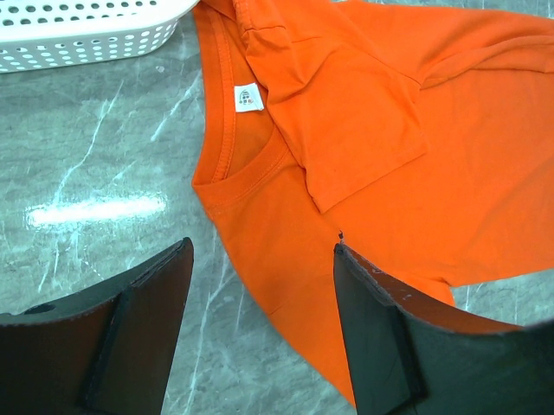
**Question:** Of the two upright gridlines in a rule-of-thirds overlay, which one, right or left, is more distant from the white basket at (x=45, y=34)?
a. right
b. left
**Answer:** a

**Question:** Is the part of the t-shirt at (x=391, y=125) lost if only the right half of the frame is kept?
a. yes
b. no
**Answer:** b

